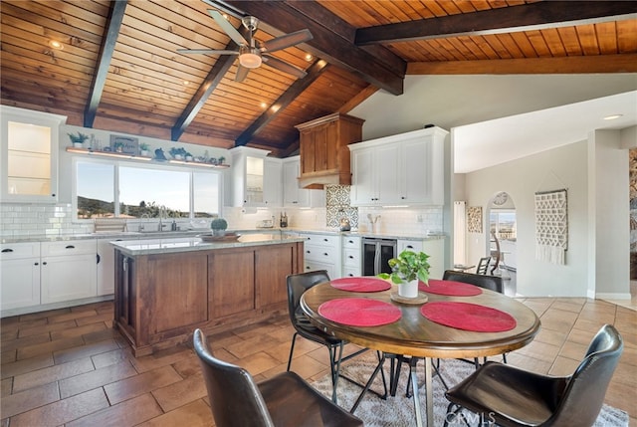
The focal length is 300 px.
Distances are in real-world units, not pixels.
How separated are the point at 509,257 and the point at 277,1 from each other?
9596mm

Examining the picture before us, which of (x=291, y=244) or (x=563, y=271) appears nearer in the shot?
(x=291, y=244)

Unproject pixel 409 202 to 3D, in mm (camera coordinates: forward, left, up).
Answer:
(4594, -1375, 165)

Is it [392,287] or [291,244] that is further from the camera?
[291,244]

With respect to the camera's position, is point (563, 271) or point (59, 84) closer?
point (59, 84)

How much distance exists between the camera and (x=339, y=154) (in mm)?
5289

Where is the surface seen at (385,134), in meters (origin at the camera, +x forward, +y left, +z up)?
(5.31, -1.17, 1.37)

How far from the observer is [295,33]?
9.29 feet

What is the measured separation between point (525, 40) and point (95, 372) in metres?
5.43

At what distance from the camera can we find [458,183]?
29.1ft

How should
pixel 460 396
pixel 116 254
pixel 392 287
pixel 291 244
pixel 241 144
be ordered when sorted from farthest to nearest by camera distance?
pixel 241 144 → pixel 291 244 → pixel 116 254 → pixel 392 287 → pixel 460 396

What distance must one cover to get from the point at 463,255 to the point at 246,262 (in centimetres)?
751

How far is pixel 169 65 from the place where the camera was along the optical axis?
433 centimetres

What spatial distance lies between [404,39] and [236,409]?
3.94 m

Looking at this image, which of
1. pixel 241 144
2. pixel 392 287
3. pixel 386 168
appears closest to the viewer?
pixel 392 287

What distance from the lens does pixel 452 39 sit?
3.82m

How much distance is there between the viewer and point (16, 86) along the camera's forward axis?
416cm

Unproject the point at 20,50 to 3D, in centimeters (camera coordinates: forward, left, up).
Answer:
(368, 361, 197)

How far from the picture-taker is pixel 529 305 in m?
4.22

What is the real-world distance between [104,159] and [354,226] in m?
4.44

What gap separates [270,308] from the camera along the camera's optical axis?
148 inches

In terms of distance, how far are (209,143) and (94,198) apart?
7.41 feet

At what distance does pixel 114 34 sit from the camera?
3.40 m
